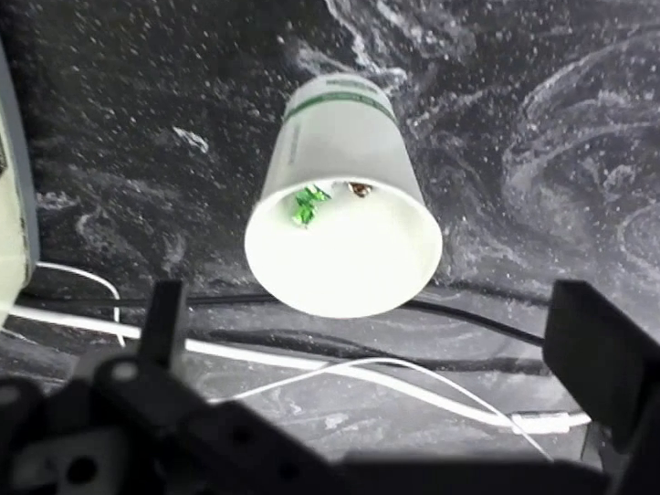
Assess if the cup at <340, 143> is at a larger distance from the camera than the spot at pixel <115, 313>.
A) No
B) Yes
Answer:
A
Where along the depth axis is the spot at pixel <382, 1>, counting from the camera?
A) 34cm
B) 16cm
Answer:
A
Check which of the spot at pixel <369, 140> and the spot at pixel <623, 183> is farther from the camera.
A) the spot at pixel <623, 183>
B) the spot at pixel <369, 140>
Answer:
A
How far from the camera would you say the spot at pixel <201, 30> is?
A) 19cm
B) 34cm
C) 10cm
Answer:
B
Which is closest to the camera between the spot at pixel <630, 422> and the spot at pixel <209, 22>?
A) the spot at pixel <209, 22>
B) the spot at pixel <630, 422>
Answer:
B
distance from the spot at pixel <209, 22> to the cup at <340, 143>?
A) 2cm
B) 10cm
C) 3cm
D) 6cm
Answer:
B
